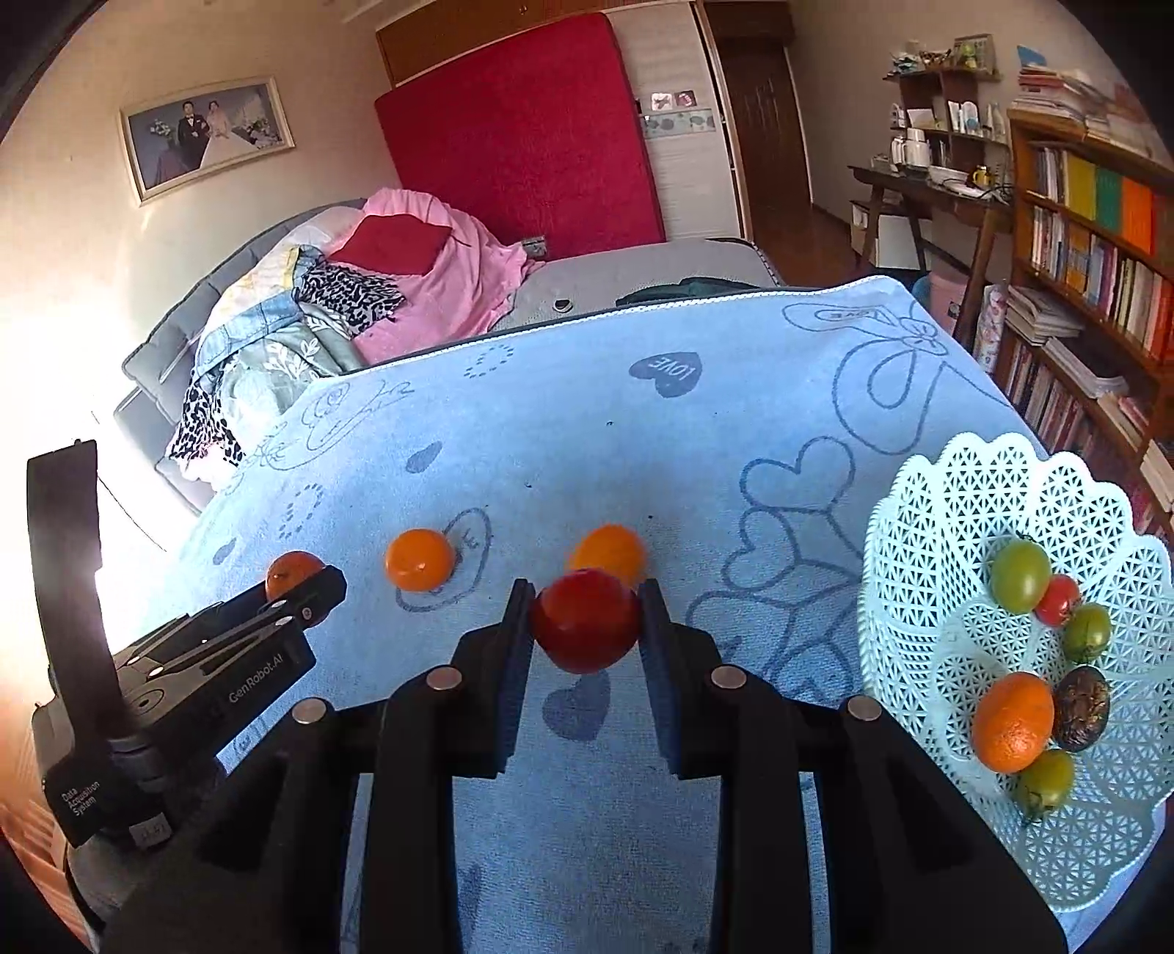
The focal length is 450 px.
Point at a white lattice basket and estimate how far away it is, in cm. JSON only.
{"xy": [935, 641], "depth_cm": 14.3}
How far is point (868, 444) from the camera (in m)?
0.245
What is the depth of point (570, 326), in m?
0.500
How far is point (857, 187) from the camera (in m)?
2.601
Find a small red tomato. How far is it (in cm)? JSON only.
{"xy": [585, 617], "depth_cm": 10.7}
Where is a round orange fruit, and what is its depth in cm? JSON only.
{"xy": [613, 551], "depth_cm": 20.9}
